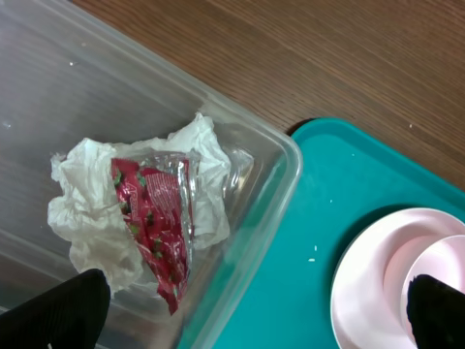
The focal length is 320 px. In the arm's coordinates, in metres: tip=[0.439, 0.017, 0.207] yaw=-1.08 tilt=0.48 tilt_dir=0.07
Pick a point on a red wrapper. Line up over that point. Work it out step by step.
Red wrapper: pixel (154, 180)
Where the gripper would land: (215, 210)
Offset right in the picture ≈ -0.047 m
Offset up in the picture ≈ 0.026 m
Picture right, in the arm's axes = (cos(yaw), sin(yaw)) = (cos(-1.08), sin(-1.08)) = (0.471, -0.882)
Picture up, in the arm's axes = (-sin(yaw), cos(yaw)) = (0.882, 0.471)
Move = offset right × picture right + offset up × picture up = -0.047 × (0.471, -0.882) + 0.026 × (0.882, 0.471) = (0.001, 0.054) m
Goal = tip + move = (0.439, 0.017) + (0.001, 0.054) = (0.440, 0.071) m
Length of the move = √(0.001² + 0.054²) = 0.054 m
Lined up already (within 0.02 m)? 0.054 ≥ 0.02, so no
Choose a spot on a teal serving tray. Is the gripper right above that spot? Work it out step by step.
Teal serving tray: pixel (362, 182)
Where the gripper would land: (215, 210)
Offset right in the picture ≈ 0.155 m
Offset up in the picture ≈ 0.021 m
Picture right, in the arm's axes = (cos(yaw), sin(yaw)) = (cos(-1.08), sin(-1.08)) = (0.471, -0.882)
Picture up, in the arm's axes = (-sin(yaw), cos(yaw)) = (0.882, 0.471)
Move = offset right × picture right + offset up × picture up = 0.155 × (0.471, -0.882) + 0.021 × (0.882, 0.471) = (0.092, -0.127) m
Goal = tip + move = (0.439, 0.017) + (0.092, -0.127) = (0.531, -0.110) m
Length of the move = √(0.092² + (-0.127)²) = 0.157 m
Lined up (within 0.02 m)? 0.157 ≥ 0.02, so no
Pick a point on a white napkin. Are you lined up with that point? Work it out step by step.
White napkin: pixel (85, 218)
Where the gripper would land: (215, 210)
Offset right in the picture ≈ -0.101 m
Offset up in the picture ≈ -0.005 m
Picture right, in the arm's axes = (cos(yaw), sin(yaw)) = (cos(-1.08), sin(-1.08)) = (0.471, -0.882)
Picture up, in the arm's axes = (-sin(yaw), cos(yaw)) = (0.882, 0.471)
Move = offset right × picture right + offset up × picture up = -0.101 × (0.471, -0.882) + (-0.005) × (0.882, 0.471) = (-0.052, 0.087) m
Goal = tip + move = (0.439, 0.017) + (-0.052, 0.087) = (0.387, 0.104) m
Length of the move = √((-0.052)² + 0.087²) = 0.101 m
Lined up (within 0.02 m)? 0.101 ≥ 0.02, so no
